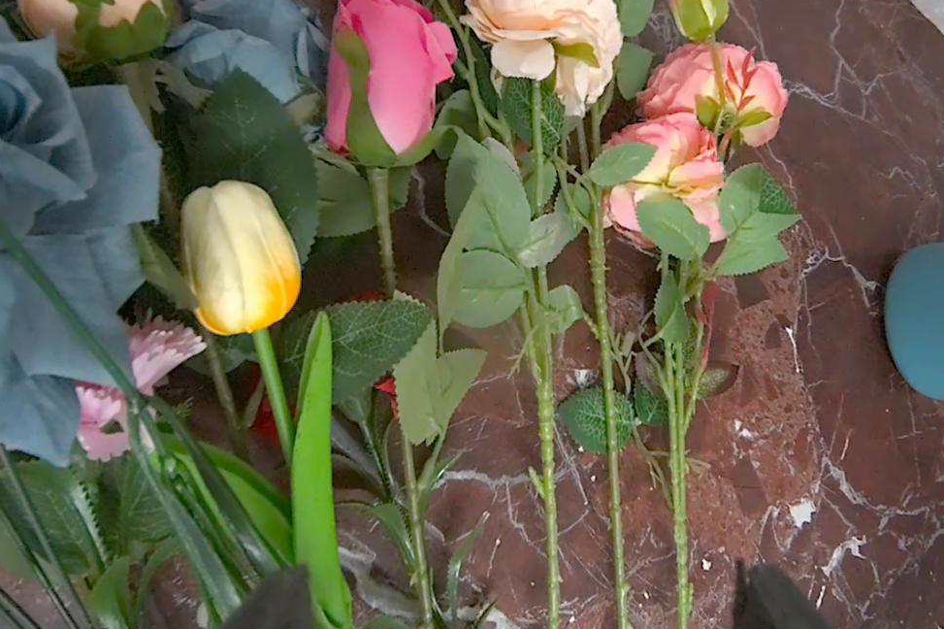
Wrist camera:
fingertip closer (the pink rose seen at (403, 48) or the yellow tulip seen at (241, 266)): the yellow tulip
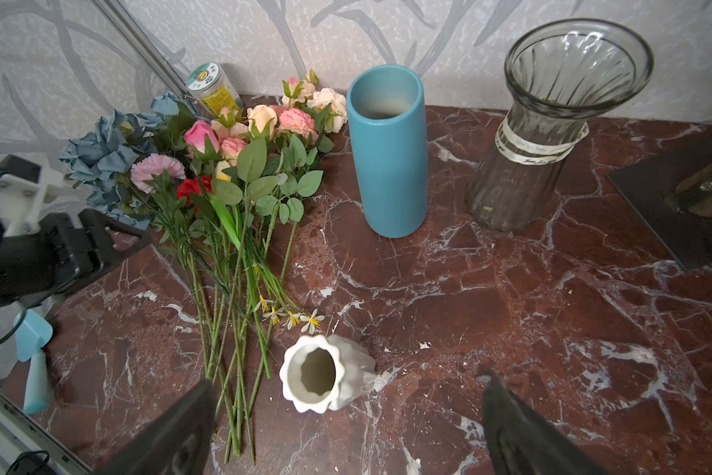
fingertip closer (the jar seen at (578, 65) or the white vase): the white vase
